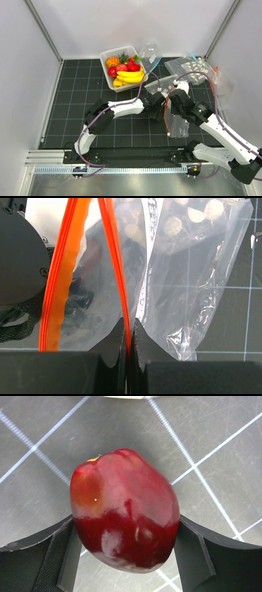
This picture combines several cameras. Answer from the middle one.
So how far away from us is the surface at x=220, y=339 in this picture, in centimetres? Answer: approx. 34.2 cm
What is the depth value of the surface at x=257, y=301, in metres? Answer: approx. 0.338 m
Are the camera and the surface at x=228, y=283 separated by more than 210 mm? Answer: yep
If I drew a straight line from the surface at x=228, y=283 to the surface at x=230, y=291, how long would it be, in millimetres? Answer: approx. 14 mm
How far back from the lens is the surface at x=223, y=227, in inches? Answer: approx. 12.7 in
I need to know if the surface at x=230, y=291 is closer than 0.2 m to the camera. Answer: nope
